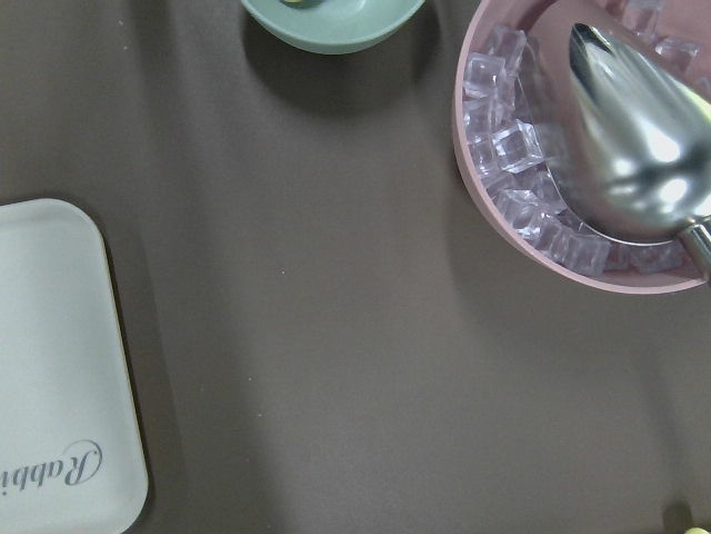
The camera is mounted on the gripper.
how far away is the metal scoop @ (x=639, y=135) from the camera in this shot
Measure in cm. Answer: approximately 27.1 cm
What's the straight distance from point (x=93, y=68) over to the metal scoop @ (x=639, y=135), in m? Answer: approximately 0.340 m
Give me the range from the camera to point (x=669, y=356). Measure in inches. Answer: approximately 14.4 in
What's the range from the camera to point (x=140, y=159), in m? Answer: approximately 0.345 m
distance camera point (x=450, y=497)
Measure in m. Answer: approximately 0.353 m
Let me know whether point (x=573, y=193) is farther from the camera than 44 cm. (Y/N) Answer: N
